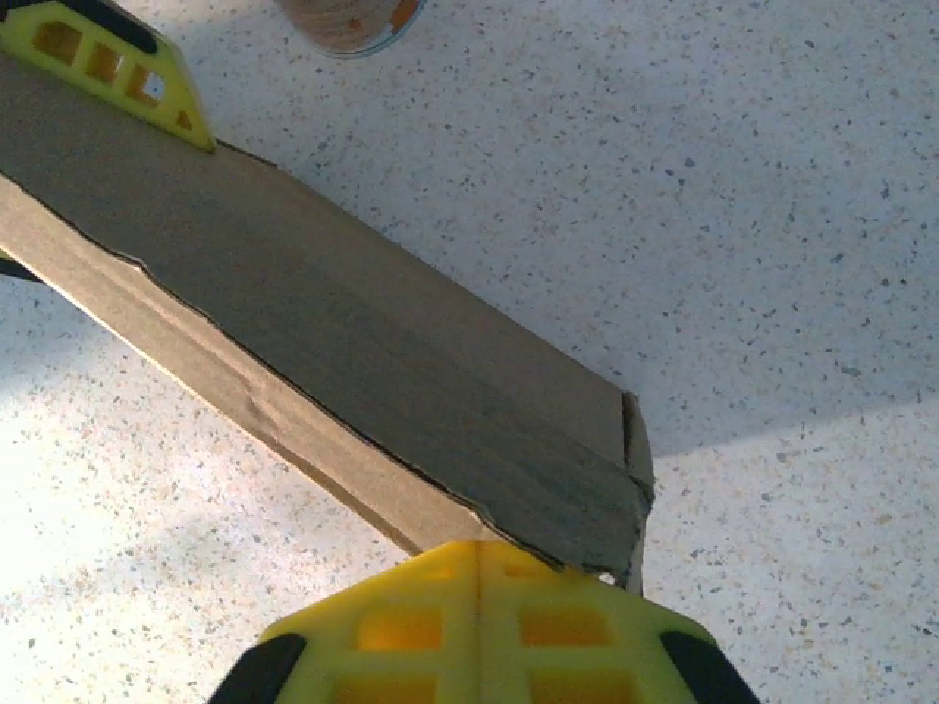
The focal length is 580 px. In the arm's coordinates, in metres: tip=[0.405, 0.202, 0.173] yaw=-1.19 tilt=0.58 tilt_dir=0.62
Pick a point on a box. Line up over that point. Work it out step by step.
Box: at (445, 421)
Spot straight below the gripper: (536, 473)
Error right in the picture ≈ -0.006 m
Error up in the picture ≈ 0.024 m
Picture right, in the arm's axes = (cos(yaw), sin(yaw)) = (cos(-1.19), sin(-1.19)) = (0.372, -0.928)
Picture up, in the arm's axes = (-sin(yaw), cos(yaw)) = (0.928, 0.372)
Move = error right * picture right + error up * picture up = -0.006 * (0.372, -0.928) + 0.024 * (0.928, 0.372) = (0.020, 0.014) m
Goal = tip + move = (0.405, 0.202) + (0.020, 0.014) = (0.425, 0.216) m
Length of the move = sqrt(0.020^2 + 0.014^2) = 0.024 m
Lined up before the move (within 0.02 m)? 0.024 >= 0.02, so no
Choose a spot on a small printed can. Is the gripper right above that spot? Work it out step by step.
Small printed can: at (344, 28)
Spot straight below the gripper: (536, 473)
Error right in the picture ≈ -0.080 m
Error up in the picture ≈ 0.201 m
Picture right, in the arm's axes = (cos(yaw), sin(yaw)) = (cos(-1.19), sin(-1.19)) = (0.372, -0.928)
Picture up, in the arm's axes = (-sin(yaw), cos(yaw)) = (0.928, 0.372)
Move = error right * picture right + error up * picture up = -0.080 * (0.372, -0.928) + 0.201 * (0.928, 0.372) = (0.157, 0.149) m
Goal = tip + move = (0.405, 0.202) + (0.157, 0.149) = (0.562, 0.351) m
Length of the move = sqrt(0.157^2 + 0.149^2) = 0.216 m
Lined up (within 0.02 m)? 0.216 >= 0.02, so no
